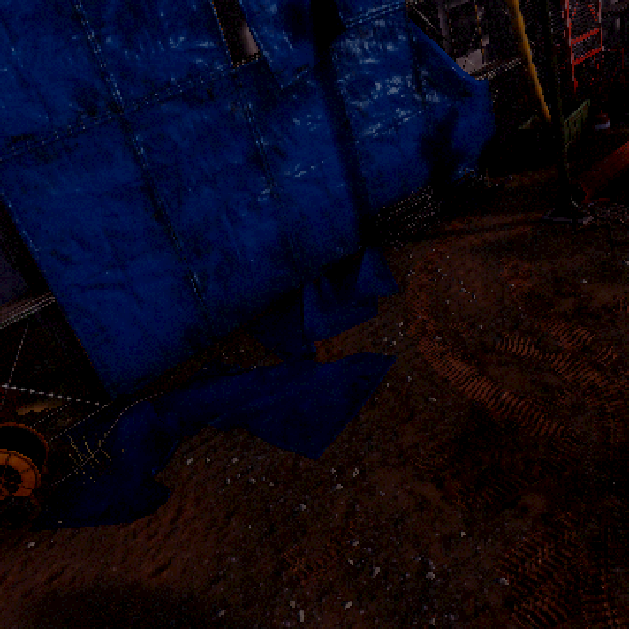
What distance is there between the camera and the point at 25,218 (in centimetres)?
1487

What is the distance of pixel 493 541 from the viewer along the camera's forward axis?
10247mm

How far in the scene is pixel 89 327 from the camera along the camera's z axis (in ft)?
54.6

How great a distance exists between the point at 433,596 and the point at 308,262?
1330 cm

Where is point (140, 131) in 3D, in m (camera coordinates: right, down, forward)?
(-5.16, -5.42, 16.16)

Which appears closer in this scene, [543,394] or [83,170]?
[543,394]

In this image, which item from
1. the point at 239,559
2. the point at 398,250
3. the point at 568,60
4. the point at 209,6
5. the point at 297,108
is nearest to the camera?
the point at 239,559

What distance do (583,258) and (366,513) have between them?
10.7 m

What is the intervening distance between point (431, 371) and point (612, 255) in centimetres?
693

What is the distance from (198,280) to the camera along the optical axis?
726 inches

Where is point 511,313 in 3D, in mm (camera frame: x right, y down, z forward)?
(5379, -73, 15860)

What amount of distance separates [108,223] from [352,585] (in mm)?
11673

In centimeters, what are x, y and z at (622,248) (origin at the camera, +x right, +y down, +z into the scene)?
(907, -201, 1709)

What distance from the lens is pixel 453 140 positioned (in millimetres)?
24121

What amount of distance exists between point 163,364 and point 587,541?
510 inches

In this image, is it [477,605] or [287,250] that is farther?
[287,250]

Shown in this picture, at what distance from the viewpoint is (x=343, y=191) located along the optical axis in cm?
2124

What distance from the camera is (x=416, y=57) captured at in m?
21.9

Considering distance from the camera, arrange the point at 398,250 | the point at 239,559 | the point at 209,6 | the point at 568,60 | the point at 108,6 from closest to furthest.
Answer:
1. the point at 239,559
2. the point at 108,6
3. the point at 209,6
4. the point at 398,250
5. the point at 568,60

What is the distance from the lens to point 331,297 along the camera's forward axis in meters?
19.5

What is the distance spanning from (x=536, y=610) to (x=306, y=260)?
14031mm

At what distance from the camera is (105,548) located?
41.2ft
